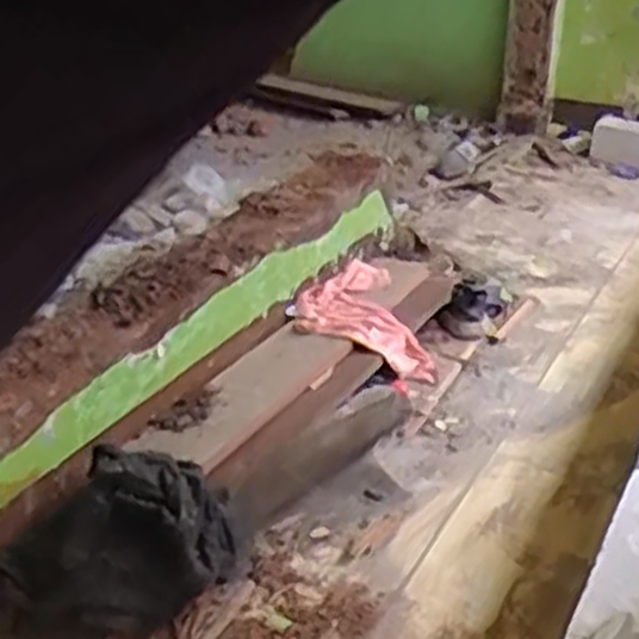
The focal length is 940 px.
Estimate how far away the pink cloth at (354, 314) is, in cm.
157.5
